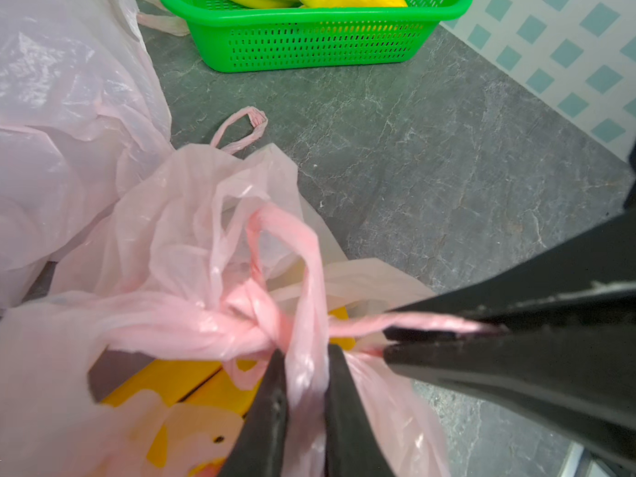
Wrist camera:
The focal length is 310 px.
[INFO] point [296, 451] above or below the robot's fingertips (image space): below
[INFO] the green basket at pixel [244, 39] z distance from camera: 0.345 m
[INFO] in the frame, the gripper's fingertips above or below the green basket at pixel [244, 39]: below
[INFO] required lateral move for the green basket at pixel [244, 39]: left
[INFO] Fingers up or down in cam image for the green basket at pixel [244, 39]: up
